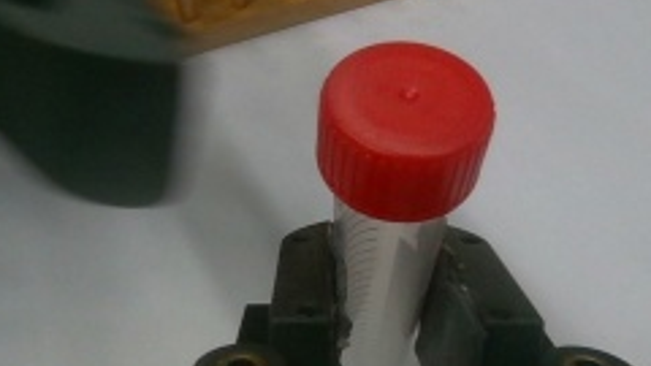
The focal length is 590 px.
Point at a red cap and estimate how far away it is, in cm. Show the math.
Position in the image: (405, 104)
Edge pixels: (405, 44), (405, 220)
Size in the image = 220 − 44 = 176 px
Physical size ≈ 1.8 cm
Depth = focal length × physical size / size in the image = 590 × 1.8 / 176 = 6.0 cm
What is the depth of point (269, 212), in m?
0.261
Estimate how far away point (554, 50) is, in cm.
32.3
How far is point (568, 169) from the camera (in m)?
0.272
